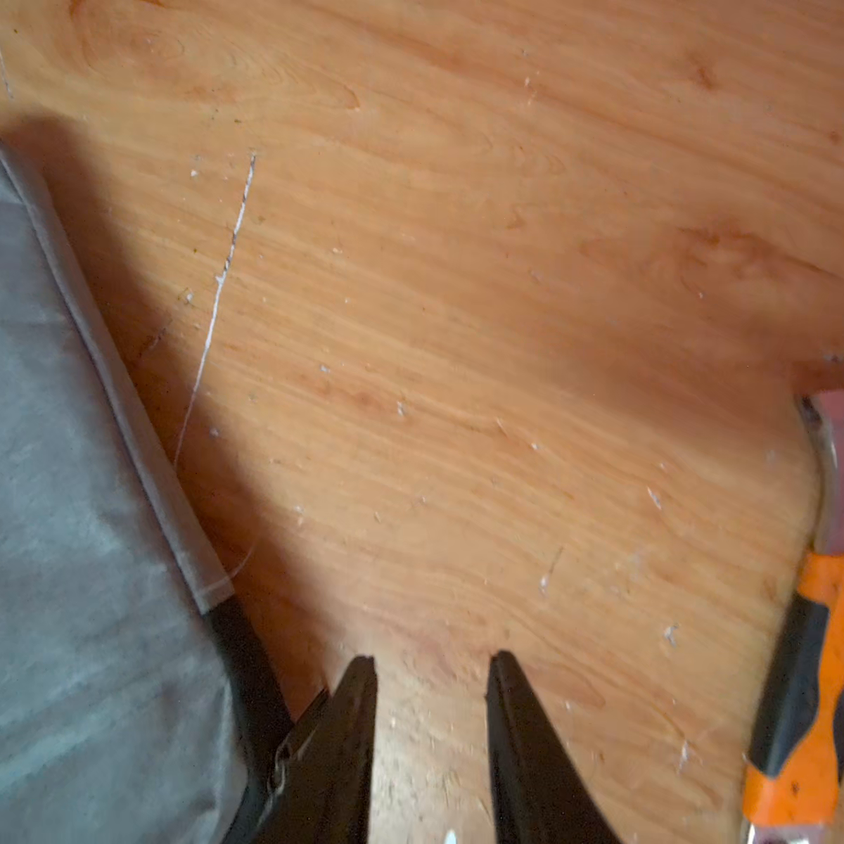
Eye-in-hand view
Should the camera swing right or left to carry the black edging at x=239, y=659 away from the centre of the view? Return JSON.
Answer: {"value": "right"}
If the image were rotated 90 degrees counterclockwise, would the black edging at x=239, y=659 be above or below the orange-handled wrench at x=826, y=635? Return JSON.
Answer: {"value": "below"}
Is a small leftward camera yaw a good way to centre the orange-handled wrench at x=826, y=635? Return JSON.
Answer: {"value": "no"}
